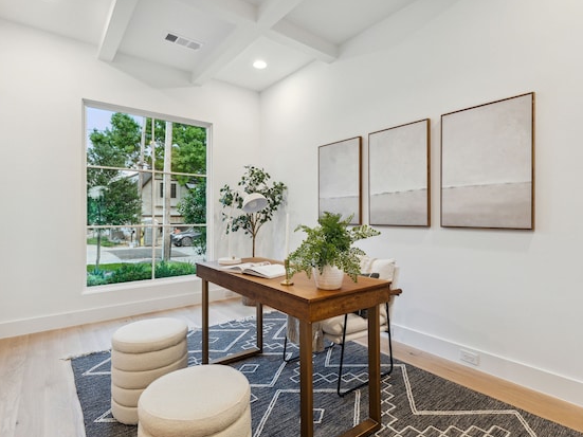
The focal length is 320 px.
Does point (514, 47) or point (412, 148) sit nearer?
point (514, 47)

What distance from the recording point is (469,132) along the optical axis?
256cm

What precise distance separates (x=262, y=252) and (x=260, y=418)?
310 centimetres

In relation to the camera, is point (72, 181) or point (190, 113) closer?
point (72, 181)

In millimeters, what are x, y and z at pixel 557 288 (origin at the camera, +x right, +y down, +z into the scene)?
(1751, 462, 2166)

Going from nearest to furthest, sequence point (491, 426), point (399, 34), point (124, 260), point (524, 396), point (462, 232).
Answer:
1. point (491, 426)
2. point (524, 396)
3. point (462, 232)
4. point (399, 34)
5. point (124, 260)

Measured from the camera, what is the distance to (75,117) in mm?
3537

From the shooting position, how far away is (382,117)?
3.26m

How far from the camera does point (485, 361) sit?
249 centimetres

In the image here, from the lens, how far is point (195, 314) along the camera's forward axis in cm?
389

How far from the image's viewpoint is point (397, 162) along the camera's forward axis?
3.08m

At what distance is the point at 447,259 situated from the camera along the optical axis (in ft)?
9.04

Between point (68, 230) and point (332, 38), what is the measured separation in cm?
357

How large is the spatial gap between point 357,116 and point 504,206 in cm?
173

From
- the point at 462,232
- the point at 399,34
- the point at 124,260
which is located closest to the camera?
the point at 462,232

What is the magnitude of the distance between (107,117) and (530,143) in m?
4.21

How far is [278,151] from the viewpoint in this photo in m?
4.64

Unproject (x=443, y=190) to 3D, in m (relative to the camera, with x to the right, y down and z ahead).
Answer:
(1.27, -0.23, 2.73)

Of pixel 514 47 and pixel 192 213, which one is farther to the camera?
pixel 192 213

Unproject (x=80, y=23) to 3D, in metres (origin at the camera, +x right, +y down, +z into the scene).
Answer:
(-2.13, -1.97, 3.26)

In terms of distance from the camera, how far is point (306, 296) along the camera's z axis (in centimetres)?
152

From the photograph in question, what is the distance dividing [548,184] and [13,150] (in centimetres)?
461

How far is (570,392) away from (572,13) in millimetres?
2419
